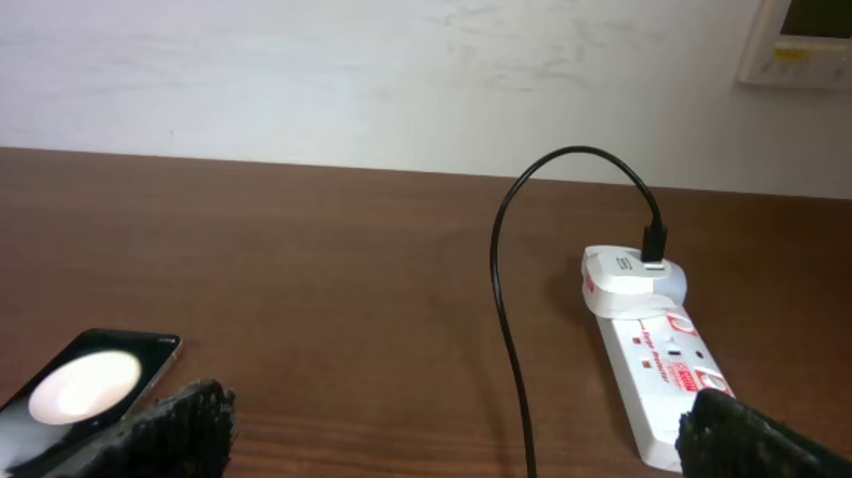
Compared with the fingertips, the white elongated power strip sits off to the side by 12.9cm to the right.
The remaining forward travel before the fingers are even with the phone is 15.7cm.
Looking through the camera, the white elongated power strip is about 30.7cm away.
